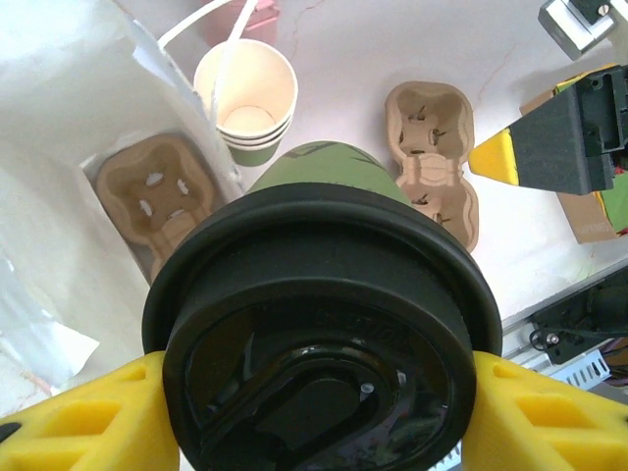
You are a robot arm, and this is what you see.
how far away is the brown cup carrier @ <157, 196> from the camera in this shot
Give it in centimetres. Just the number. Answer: 43.4
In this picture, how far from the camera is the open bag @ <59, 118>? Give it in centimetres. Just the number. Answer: 28.2
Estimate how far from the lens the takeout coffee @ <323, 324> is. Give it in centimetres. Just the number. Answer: 7.6
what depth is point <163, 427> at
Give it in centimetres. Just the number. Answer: 7.9
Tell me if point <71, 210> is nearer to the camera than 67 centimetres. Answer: yes
